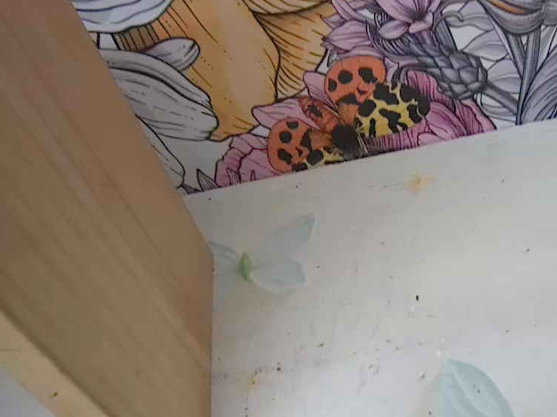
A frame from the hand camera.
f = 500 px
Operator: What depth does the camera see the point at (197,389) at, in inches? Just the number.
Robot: 11.1
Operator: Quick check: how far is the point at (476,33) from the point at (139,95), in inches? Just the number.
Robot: 11.3
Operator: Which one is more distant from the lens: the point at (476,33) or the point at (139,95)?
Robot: point at (139,95)
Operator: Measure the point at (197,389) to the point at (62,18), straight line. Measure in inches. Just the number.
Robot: 7.3
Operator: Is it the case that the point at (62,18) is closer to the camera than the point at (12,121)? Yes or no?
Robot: no
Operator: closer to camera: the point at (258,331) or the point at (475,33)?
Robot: point at (258,331)
